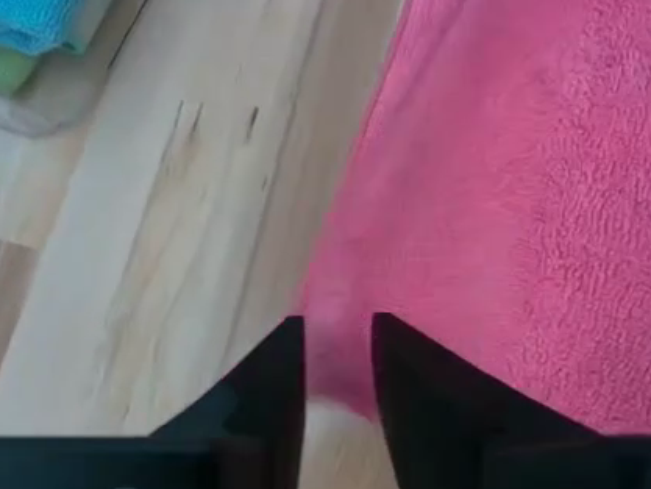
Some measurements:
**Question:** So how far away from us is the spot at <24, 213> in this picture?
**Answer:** 8.8 inches

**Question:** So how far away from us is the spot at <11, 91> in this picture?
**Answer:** 9.5 inches

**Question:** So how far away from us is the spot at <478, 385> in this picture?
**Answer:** 2.9 inches

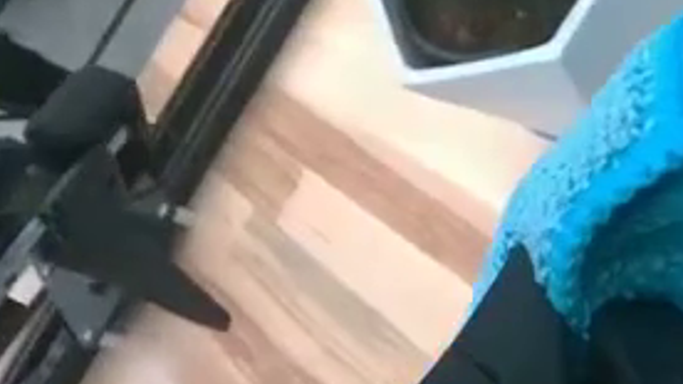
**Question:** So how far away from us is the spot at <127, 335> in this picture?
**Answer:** 24.7 inches

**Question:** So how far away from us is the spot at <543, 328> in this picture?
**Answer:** 3.1 inches

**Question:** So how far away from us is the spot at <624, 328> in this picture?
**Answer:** 3.0 inches

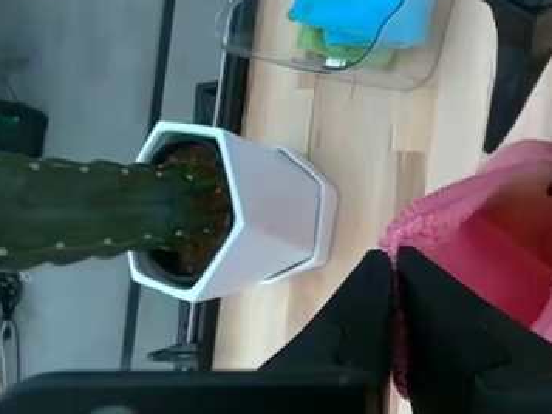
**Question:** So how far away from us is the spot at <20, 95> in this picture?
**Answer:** 112.8 inches

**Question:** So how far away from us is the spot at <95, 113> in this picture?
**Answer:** 93.6 inches

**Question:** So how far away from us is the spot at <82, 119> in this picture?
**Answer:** 96.2 inches

